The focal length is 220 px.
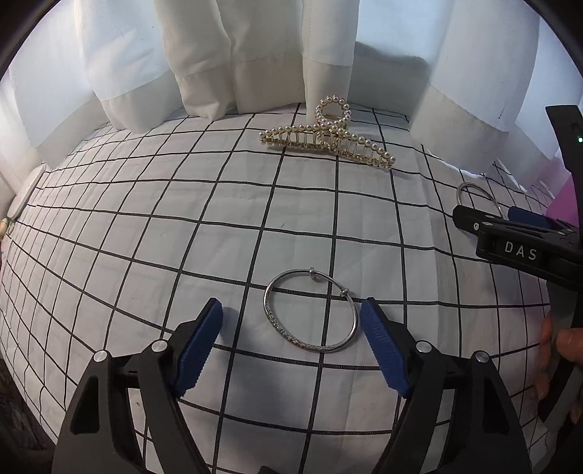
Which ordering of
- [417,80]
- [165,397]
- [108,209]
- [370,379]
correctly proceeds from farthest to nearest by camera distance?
1. [417,80]
2. [108,209]
3. [370,379]
4. [165,397]

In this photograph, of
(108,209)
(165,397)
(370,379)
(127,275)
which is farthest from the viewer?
(108,209)

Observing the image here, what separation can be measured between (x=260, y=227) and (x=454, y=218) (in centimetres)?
15.7

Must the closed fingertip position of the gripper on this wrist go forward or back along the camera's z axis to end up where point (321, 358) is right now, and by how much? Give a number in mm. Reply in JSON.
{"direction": "back", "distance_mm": 24}

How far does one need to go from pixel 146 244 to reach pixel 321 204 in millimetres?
133

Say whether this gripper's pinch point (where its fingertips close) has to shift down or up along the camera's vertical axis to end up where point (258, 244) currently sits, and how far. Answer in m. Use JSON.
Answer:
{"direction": "up", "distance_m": 0.033}

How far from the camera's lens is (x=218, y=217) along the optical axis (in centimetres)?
15.2

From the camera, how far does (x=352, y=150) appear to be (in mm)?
176

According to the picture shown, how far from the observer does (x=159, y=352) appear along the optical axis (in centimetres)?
6.3

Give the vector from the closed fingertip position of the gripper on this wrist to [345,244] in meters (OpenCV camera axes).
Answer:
(0.035, -0.033, 0.009)

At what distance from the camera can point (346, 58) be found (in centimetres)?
14.3

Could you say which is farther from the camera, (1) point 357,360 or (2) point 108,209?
(2) point 108,209

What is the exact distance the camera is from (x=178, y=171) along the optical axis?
17.9 centimetres

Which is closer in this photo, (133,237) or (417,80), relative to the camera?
(133,237)

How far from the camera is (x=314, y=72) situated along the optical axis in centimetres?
15.9

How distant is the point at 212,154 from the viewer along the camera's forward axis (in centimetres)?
18.9

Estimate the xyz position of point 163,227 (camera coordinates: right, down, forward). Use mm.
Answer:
(-96, -11, 149)

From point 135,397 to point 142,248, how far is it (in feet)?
0.350

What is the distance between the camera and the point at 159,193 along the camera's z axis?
6.55 inches

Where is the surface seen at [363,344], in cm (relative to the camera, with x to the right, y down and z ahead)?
(4.0, 5.6, 10.9)

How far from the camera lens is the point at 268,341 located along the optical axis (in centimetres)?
11.2

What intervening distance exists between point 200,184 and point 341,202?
0.373 ft

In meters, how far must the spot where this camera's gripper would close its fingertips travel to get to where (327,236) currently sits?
0.047

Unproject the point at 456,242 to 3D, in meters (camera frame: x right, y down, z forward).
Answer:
(0.131, 0.000, 0.141)

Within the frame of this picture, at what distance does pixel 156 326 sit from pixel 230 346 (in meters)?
0.051

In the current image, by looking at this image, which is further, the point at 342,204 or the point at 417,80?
the point at 417,80

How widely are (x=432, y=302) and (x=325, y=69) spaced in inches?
8.00
